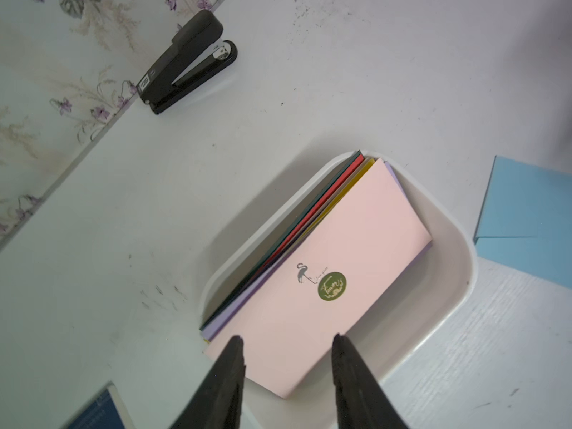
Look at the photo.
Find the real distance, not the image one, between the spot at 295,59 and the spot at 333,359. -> ~0.353 m
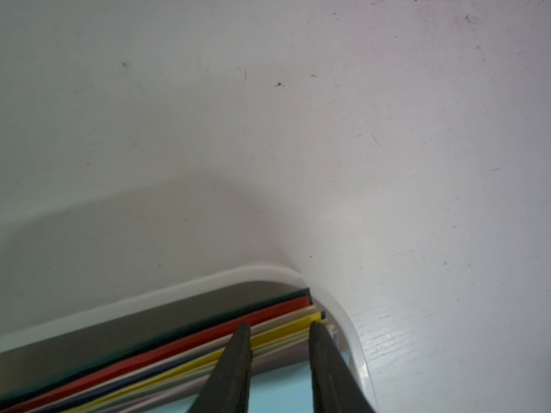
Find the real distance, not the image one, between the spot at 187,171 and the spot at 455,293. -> ~0.215 m
